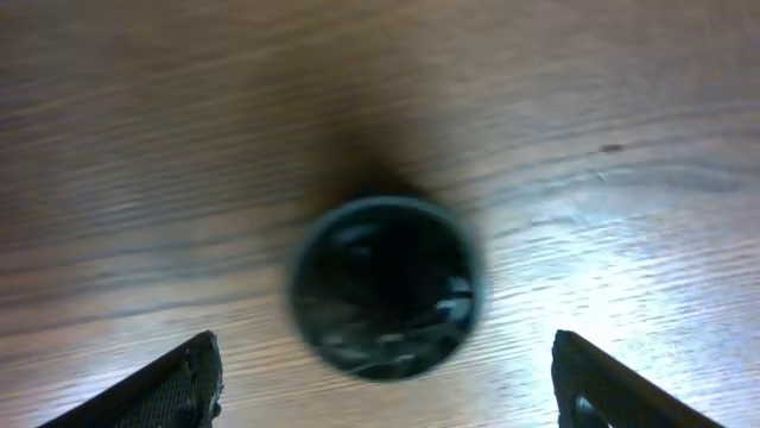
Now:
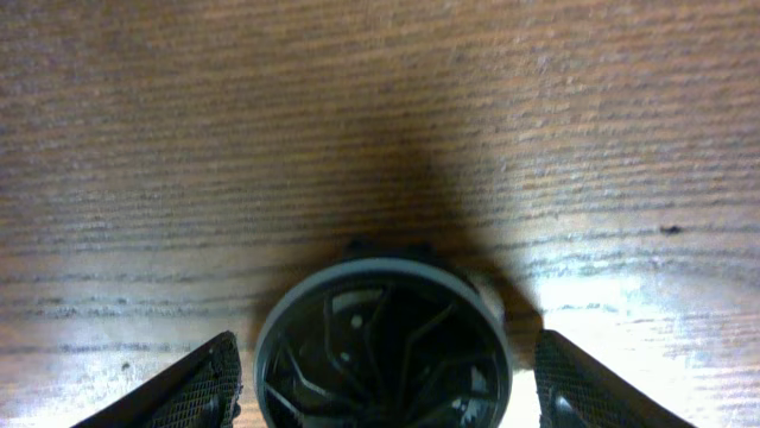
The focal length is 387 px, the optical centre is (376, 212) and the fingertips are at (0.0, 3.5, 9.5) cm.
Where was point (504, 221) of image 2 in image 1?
[473, 158]
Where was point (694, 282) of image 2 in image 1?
[634, 189]
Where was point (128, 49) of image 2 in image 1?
[135, 49]
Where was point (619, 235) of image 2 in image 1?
[568, 159]
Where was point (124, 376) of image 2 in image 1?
[172, 330]
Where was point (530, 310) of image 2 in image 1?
[503, 230]
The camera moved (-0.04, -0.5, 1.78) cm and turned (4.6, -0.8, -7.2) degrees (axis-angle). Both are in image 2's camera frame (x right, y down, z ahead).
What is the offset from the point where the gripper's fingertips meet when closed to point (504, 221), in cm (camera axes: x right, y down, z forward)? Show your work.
In image 1: (473, 158)
Lens distortion: small
Without the rotation = (473, 158) rotated by (-4.6, 0.8, 7.2) degrees = (482, 202)
Disparity in x = 482 - 504 = -22 px
Pixels from centre = 482 - 376 = 106 px
Depth = (focal length * move right - pixels from centre * move ahead) / disparity = (387 * (-0.04) - 106 * 1.78) / (-22) = (-15.48 - 188.68) / (-22) = -204.16 / (-22) = 9.3 cm
Right of the camera = (x - centre x) * depth / focal length = (504 - 376) * 9.3 / 387 = 3.1 cm
Down from the camera = (y - centre y) * depth / focal length = (221 - 212) * 9.3 / 387 = 0.2 cm
From the fingertips = (right, down, depth) - fingertips = (3.1, 0.2, 9.3) - (0.0, 3.5, 9.5) = (3.1, -3.3, -0.2) cm
Between the fingers? no
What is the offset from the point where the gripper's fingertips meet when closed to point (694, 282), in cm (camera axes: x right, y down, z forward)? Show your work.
In image 1: (634, 189)
Lens distortion: small
Without the rotation = (634, 189) rotated by (-4.6, 0.8, 7.2) degrees = (641, 253)
Disparity in x = 641 - 694 = -53 px
Pixels from centre = 641 - 376 = 265 px
Depth = (focal length * move right - pixels from centre * move ahead) / disparity = (387 * (-0.04) - 265 * 1.78) / (-53) = (-15.48 - 471.7) / (-53) = -487.18 / (-53) = 9.2 cm
Right of the camera = (x - centre x) * depth / focal length = (694 - 376) * 9.2 / 387 = 7.6 cm
Down from the camera = (y - centre y) * depth / focal length = (282 - 212) * 9.2 / 387 = 1.7 cm
From the fingertips = (right, down, depth) - fingertips = (7.6, 1.7, 9.2) - (0.0, 3.5, 9.5) = (7.6, -1.8, -0.3) cm
Between the fingers? no
